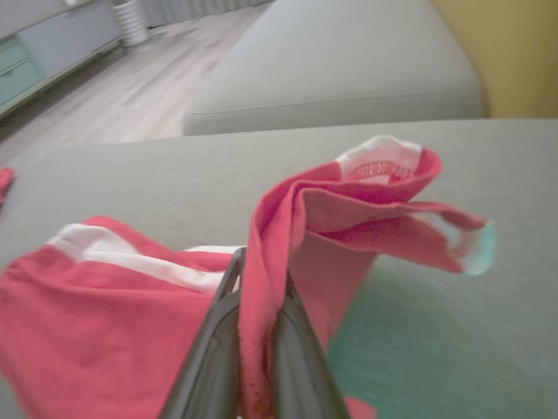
<question>What distance is there between the surface at (54, 291) and the surface at (403, 102), in metres? Format: JSON</question>
<answer>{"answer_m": 0.52}</answer>
<question>quick check: the surface at (33, 16) or the surface at (54, 291) closer to cam? Format: JSON</question>
<answer>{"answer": "surface at (54, 291)"}</answer>
<question>How far is it from the surface at (33, 16) over to the surface at (28, 29), in metres? Format: JSON</question>
<answer>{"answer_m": 0.55}</answer>
